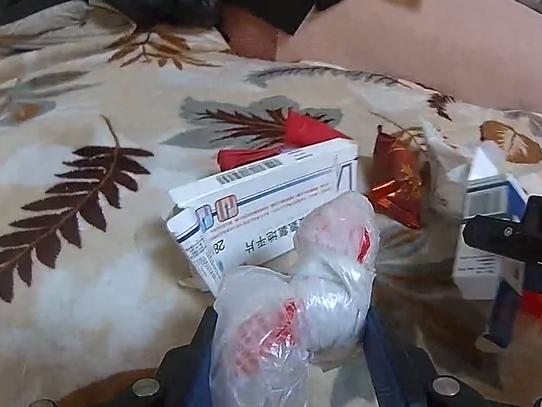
range to the small red wrapper near (396, 177) (metres): 0.240
camera-to-white carton near (244, 215) distance (metres): 0.184
true distance the leaf-print blanket near (1, 264) to the white carton near (244, 215) (metres): 0.140
viewer distance to the leaf-print blanket near (1, 264) (metres): 0.151
breadth of the small red wrapper near (396, 177) (metres): 0.035
